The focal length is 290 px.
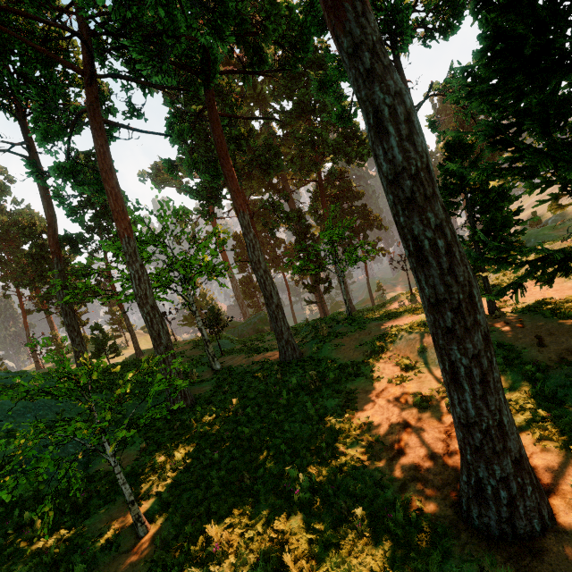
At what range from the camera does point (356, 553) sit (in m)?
5.35

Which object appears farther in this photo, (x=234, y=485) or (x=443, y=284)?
(x=234, y=485)

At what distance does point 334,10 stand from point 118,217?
13037mm

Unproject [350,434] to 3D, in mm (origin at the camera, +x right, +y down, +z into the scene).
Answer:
(1990, 4569, 8781)

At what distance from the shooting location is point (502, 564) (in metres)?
4.52

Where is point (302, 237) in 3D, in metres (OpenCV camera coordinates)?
(2.23, -6.57, 38.59)

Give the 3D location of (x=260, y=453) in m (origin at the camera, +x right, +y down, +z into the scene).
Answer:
(-0.83, 5.46, 9.32)

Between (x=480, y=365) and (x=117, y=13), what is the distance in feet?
42.2

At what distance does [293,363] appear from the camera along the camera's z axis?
16.0 m

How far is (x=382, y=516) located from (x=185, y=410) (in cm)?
1106

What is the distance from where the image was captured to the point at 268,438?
980 cm

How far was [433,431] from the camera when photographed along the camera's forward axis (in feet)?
25.2

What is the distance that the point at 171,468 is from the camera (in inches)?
392

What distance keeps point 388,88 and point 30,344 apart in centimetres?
934

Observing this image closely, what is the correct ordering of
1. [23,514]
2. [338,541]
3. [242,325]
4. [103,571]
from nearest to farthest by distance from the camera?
[338,541] < [103,571] < [23,514] < [242,325]

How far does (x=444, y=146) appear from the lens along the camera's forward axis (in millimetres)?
13422

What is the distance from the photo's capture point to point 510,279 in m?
19.4

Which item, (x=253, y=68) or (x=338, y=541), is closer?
(x=338, y=541)

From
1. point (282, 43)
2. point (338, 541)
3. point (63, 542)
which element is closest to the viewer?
point (338, 541)

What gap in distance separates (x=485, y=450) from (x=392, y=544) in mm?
2532

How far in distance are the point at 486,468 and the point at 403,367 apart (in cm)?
676

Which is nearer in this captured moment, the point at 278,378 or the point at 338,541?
the point at 338,541

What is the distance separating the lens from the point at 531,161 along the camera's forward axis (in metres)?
5.30
